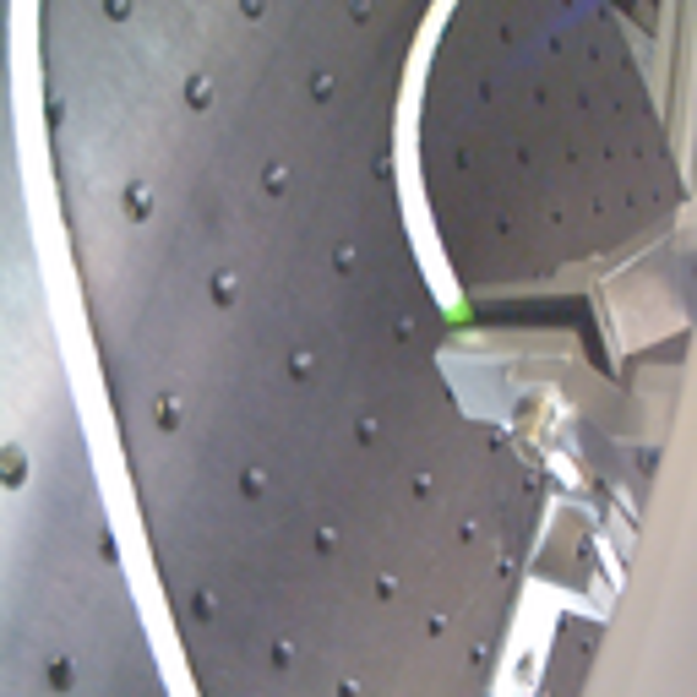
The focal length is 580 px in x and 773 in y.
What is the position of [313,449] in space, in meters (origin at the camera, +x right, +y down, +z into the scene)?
(-0.008, 0.018, 0.142)

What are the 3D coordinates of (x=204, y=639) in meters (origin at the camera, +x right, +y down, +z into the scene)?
(-0.032, 0.049, 0.123)

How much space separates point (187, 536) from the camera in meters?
0.121

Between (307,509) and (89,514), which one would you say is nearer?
(89,514)

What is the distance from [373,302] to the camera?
0.154 m

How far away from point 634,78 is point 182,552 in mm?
263

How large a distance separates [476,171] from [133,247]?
111 millimetres

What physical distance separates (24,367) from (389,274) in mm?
95

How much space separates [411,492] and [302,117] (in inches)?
3.23

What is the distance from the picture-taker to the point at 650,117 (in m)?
0.266

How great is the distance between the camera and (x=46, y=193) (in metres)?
0.100

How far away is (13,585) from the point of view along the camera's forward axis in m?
0.098

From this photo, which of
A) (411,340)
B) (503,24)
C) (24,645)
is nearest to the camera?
(24,645)

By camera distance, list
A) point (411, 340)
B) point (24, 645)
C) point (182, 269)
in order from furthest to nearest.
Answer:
point (411, 340) → point (182, 269) → point (24, 645)

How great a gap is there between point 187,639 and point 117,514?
1.12 inches

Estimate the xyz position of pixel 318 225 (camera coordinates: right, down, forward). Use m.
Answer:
(-0.007, -0.024, 0.143)

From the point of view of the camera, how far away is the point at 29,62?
0.097 meters

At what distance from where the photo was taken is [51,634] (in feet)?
0.336

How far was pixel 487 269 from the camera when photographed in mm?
182

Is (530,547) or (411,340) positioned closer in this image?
(411,340)

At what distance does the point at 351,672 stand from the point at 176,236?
0.313 feet

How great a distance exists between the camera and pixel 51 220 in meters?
0.100

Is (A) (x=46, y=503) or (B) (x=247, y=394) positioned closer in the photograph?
(A) (x=46, y=503)
